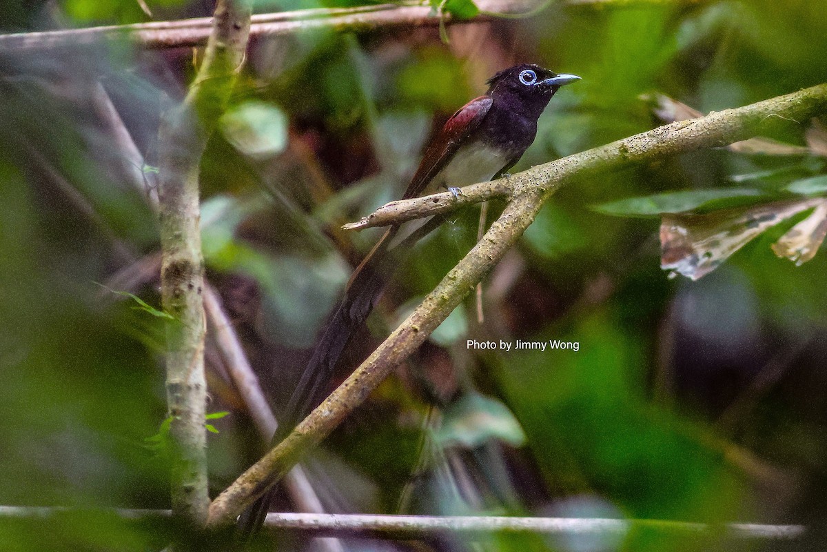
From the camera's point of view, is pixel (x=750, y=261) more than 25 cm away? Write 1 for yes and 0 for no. 1
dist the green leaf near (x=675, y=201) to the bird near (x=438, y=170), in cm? 12.4 cm
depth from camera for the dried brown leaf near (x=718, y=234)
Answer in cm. 37.3 cm
